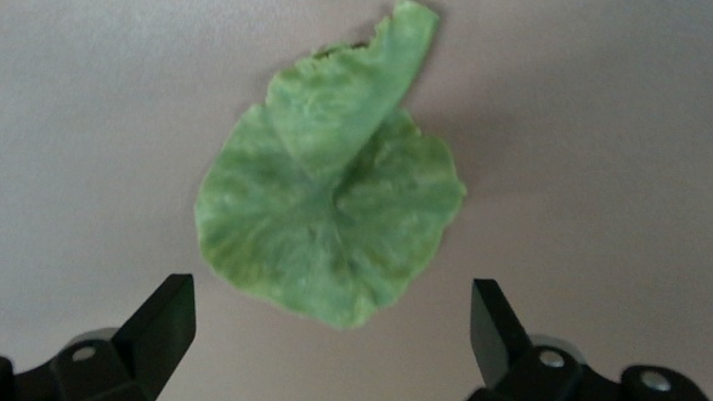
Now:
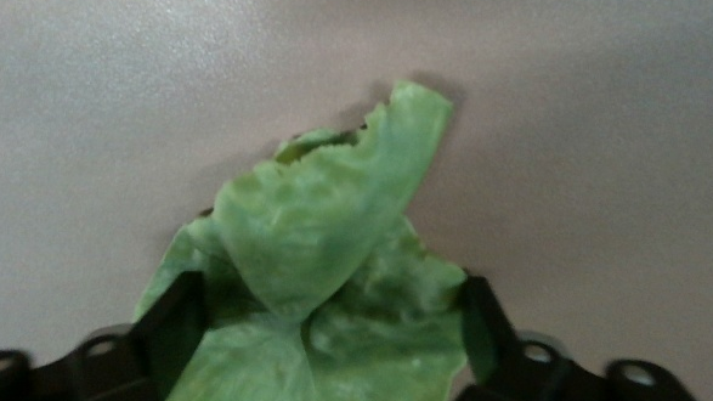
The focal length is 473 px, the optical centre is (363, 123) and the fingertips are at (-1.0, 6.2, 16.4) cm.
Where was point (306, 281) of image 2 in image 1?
[331, 149]
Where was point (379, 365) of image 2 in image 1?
[387, 220]
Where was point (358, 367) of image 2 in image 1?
[372, 222]
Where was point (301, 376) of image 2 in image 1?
[329, 230]
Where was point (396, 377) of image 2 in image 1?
[400, 229]
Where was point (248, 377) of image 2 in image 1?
[287, 236]
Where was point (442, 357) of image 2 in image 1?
[435, 215]
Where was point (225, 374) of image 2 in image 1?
[269, 235]
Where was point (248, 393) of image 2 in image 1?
[287, 248]
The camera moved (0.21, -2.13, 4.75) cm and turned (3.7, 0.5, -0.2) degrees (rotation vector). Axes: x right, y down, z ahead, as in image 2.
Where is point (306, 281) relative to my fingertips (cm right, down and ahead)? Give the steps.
Same point in image 1: (331, 149)
Lens distortion: small
With the camera's turn undone = (331, 149) rotated by (-3.7, -0.5, 0.2) degrees = (327, 180)
Parallax in y = 180 − 281 = -101 px
Pixels from centre = 180 − 123 = 57 px
Depth = (focal length × move down − pixels from centre × move ahead) ÷ parallax = (473 × (-2.13) − 57 × 4.75) ÷ (-101) = (-1007.49 − 270.75) ÷ (-101) = -1278.24 ÷ (-101) = 12.7 cm
Right of the camera = (x − centre x) × depth ÷ focal length = (306 − 363) × 12.7 ÷ 473 = -1.5 cm
Down from the camera = (y − centre y) × depth ÷ focal length = (281 − 123) × 12.7 ÷ 473 = 4.2 cm
Offset = (right, down, depth) − fingertips = (-1.5, 4.2, 12.7) − (-1.0, 6.2, 16.4) = (-0.5, -2.0, -3.7) cm
Is that point where the fingertips would close? no
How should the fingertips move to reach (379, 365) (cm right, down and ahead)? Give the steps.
Same point in image 1: (387, 220)
Lens distortion: small
With the camera's turn undone = (387, 220) rotated by (-3.7, -0.5, 0.2) degrees = (383, 252)
Parallax in y = 252 − 365 = -113 px
Pixels from centre = 252 − 123 = 129 px
Depth = (focal length × move down − pixels from centre × move ahead) ÷ parallax = (473 × (-2.13) − 129 × 4.75) ÷ (-113) = (-1007.49 − 612.75) ÷ (-113) = -1620.24 ÷ (-113) = 14.3 cm
Right of the camera = (x − centre x) × depth ÷ focal length = (379 − 363) × 14.3 ÷ 473 = 0.5 cm
Down from the camera = (y − centre y) × depth ÷ focal length = (365 − 123) × 14.3 ÷ 473 = 7.3 cm
Offset = (right, down, depth) − fingertips = (0.5, 7.3, 14.3) − (-1.0, 6.2, 16.4) = (1.5, 1.1, -2.1) cm
Is that point where the fingertips would close? maybe
